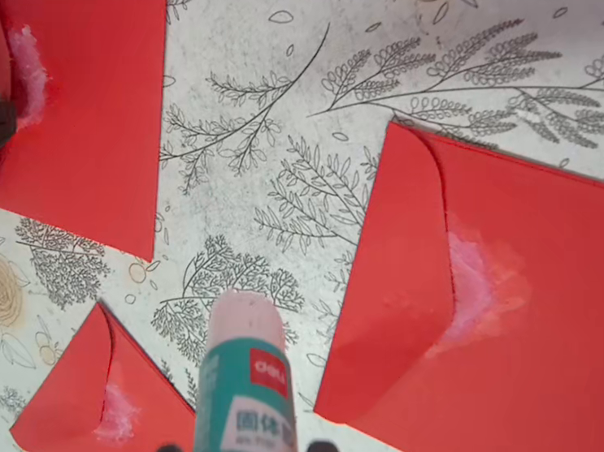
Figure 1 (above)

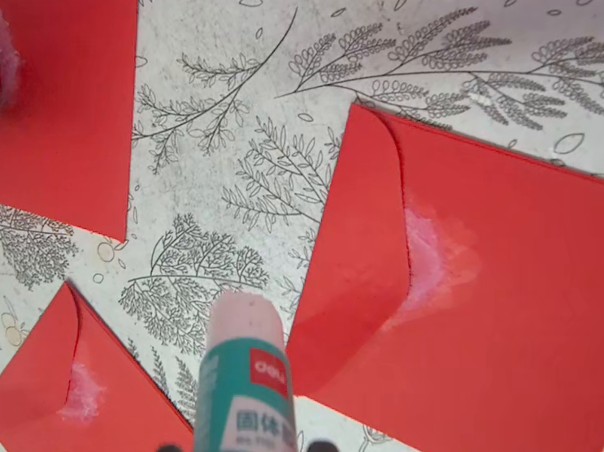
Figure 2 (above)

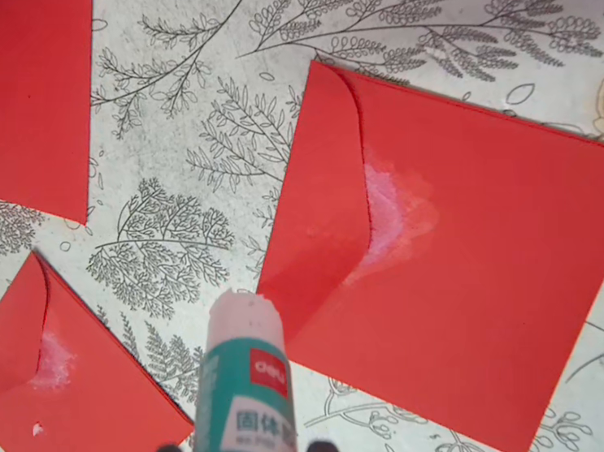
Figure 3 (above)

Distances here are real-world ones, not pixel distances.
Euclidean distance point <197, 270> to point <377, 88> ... 10 cm
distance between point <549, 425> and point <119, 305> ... 18 cm
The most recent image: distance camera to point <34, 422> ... 28 cm
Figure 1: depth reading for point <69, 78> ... 22 cm
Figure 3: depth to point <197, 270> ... 23 cm
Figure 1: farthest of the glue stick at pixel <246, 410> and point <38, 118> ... point <38, 118>
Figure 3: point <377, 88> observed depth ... 19 cm
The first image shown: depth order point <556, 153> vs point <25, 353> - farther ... point <25, 353>
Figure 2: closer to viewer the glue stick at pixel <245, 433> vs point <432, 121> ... the glue stick at pixel <245, 433>
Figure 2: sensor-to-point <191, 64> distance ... 21 cm
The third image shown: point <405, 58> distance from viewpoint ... 18 cm
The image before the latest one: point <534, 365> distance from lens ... 20 cm
